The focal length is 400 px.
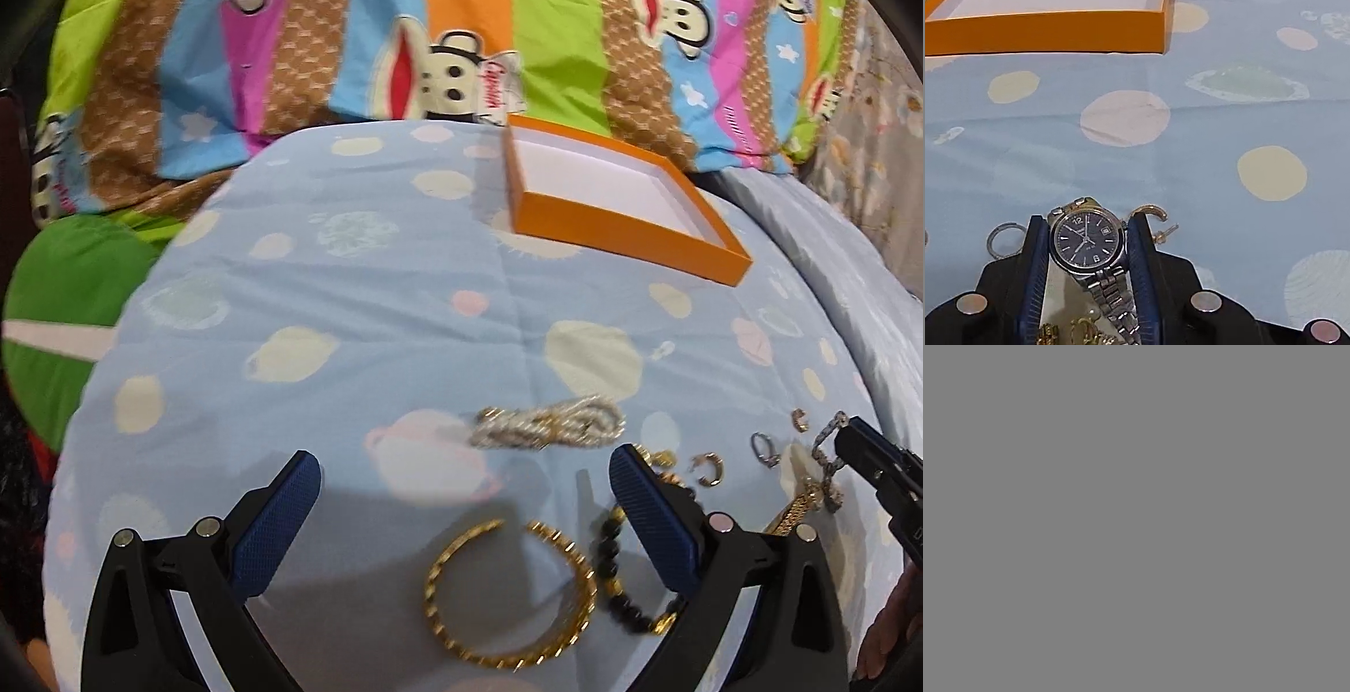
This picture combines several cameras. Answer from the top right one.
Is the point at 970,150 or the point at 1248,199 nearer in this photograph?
the point at 1248,199

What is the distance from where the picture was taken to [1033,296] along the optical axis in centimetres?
8.5

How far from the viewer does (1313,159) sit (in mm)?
189

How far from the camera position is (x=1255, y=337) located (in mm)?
66

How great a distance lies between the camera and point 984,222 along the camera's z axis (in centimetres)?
17.8

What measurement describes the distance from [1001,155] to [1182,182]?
0.096 meters

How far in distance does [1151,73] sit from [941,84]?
0.146 m

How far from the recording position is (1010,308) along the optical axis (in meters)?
0.075

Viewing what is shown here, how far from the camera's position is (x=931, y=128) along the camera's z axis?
0.726 ft

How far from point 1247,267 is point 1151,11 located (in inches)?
6.31

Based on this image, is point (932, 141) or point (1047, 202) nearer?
point (1047, 202)

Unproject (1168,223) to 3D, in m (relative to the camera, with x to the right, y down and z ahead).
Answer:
(0.014, 0.022, 0.173)

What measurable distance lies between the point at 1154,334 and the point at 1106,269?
0.139 feet

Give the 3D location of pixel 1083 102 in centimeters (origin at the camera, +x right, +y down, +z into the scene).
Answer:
(-3.1, -4.1, 22.6)

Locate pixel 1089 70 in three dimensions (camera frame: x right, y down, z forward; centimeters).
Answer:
(-3.0, -6.5, 24.5)

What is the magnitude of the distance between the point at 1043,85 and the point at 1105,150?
0.232 ft

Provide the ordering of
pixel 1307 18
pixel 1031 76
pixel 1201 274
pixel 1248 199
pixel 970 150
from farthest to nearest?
pixel 1307 18 > pixel 1031 76 > pixel 970 150 > pixel 1248 199 > pixel 1201 274

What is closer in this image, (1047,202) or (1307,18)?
(1047,202)

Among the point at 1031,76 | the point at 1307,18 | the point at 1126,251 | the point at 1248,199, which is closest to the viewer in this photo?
the point at 1126,251

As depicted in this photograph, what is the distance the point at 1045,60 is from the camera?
0.839 feet

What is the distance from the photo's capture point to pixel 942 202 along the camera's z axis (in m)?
0.186

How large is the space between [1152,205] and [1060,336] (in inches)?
2.77

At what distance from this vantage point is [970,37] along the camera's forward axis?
25.8cm
